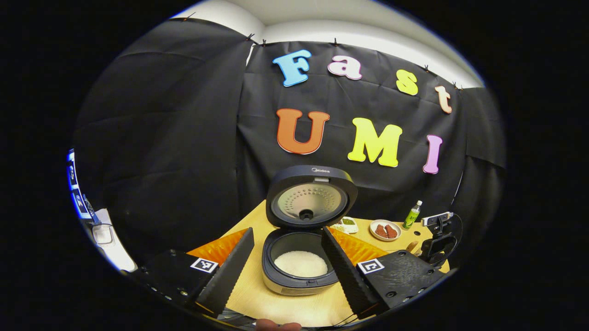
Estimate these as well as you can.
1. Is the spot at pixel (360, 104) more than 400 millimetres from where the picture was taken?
yep
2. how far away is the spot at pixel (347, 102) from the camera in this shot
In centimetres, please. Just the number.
75.4
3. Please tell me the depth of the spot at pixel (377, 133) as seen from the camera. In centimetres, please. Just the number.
76.0
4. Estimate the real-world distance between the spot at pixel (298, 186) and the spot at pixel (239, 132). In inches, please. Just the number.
29.4
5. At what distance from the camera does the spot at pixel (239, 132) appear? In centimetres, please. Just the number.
88.4
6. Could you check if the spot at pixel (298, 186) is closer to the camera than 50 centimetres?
yep
